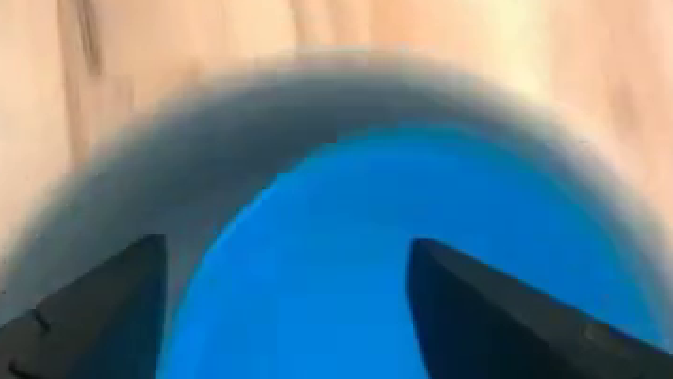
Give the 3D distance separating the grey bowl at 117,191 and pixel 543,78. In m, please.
0.149 m.
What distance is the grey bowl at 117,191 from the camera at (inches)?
6.4 in.
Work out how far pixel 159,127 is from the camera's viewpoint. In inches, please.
6.7 in.
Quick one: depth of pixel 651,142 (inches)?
9.1 in.
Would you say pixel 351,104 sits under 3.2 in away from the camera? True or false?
False.
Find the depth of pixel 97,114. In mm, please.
164 mm.
